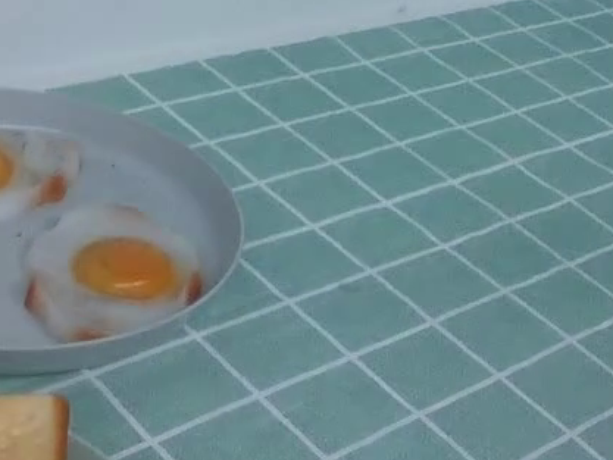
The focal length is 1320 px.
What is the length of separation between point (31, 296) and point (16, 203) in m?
0.07

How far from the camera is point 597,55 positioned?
96.6 cm

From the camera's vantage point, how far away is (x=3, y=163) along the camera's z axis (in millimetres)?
620

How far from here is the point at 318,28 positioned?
82.5 cm

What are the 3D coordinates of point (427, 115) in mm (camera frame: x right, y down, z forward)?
(74, -70, 809)

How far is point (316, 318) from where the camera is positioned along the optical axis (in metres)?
0.59

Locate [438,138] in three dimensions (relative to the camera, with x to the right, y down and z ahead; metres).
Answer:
(0.079, -0.054, 0.784)

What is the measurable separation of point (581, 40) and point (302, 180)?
14.58 inches

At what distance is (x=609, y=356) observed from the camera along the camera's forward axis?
61.7 cm

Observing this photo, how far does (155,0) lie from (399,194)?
0.554 ft

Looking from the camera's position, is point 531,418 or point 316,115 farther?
point 316,115

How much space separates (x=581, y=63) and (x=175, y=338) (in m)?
0.48

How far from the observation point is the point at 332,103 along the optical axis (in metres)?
0.79

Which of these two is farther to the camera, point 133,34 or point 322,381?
point 133,34

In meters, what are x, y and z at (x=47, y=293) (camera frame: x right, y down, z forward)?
(-0.104, 0.025, 0.550)

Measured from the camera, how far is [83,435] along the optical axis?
0.50 metres

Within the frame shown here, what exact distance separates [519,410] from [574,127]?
1.042ft

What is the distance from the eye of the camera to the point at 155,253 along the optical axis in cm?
58.4

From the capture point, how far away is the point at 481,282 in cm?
65.1

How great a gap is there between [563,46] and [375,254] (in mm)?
378
